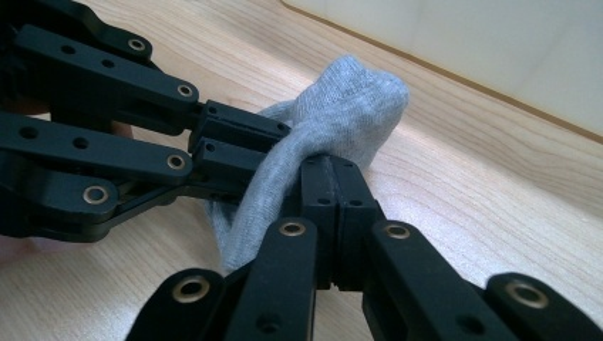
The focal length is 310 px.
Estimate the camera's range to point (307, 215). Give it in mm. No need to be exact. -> 73
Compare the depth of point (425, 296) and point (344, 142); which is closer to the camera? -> point (425, 296)
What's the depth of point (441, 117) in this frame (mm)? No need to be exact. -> 157
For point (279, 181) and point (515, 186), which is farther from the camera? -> point (515, 186)
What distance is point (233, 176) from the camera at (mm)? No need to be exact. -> 98
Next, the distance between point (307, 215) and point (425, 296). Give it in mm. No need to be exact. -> 31
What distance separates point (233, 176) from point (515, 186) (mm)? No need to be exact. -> 122
